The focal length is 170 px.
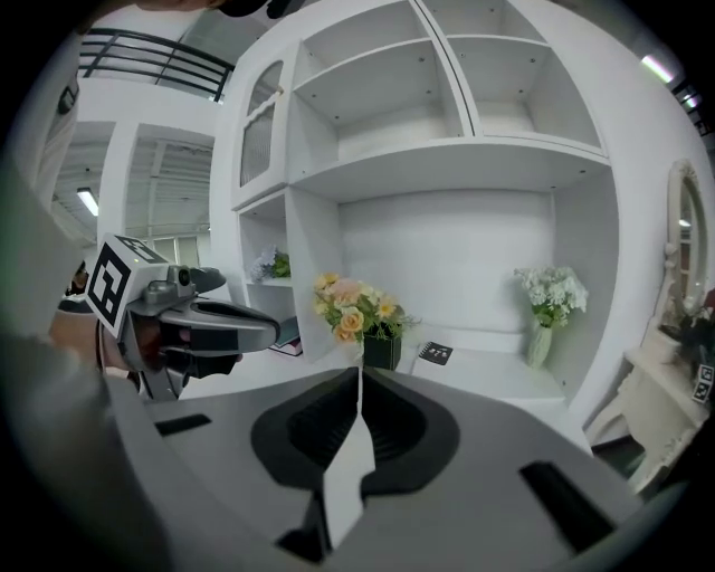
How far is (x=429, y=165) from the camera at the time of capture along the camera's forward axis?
296 mm

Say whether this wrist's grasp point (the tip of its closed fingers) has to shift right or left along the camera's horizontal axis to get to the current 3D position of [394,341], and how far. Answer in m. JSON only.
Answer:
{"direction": "right", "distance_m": 0.092}

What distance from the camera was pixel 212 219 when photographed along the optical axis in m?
1.133

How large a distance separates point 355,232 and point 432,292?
0.334 meters

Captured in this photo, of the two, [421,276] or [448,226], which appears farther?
[421,276]

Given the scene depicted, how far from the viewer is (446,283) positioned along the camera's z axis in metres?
0.494

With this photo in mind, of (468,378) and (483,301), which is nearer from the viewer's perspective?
(468,378)

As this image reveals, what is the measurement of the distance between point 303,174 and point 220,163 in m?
1.403

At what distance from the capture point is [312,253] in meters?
0.472

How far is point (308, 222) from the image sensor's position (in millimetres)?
452

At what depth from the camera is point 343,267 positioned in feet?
2.092

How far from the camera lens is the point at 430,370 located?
1.334ft

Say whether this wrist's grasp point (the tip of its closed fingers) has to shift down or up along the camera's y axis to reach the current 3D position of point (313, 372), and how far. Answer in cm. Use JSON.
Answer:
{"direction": "down", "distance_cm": 19.7}

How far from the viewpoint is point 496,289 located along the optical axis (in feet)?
1.405

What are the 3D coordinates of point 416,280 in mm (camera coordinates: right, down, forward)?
(181, -16, 535)

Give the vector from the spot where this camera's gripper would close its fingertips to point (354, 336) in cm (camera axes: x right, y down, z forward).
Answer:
(-0.3, 3.6, 18.2)

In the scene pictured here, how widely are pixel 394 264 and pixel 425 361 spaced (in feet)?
1.039

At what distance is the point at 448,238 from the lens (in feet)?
1.522

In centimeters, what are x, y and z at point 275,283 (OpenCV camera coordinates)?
(-24.7, -0.8, 46.0)

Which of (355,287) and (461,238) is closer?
(355,287)

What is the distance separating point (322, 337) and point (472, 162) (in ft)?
1.992

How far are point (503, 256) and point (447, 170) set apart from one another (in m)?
0.295

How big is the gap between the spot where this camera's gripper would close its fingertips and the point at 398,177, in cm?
41.9

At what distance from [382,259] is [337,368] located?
0.375 m

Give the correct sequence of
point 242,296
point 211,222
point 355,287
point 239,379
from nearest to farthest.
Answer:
point 355,287 < point 239,379 < point 242,296 < point 211,222

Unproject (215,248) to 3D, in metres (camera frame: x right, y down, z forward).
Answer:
(-1.249, -0.321, 1.175)

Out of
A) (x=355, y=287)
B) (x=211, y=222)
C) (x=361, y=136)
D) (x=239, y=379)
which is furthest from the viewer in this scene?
(x=211, y=222)
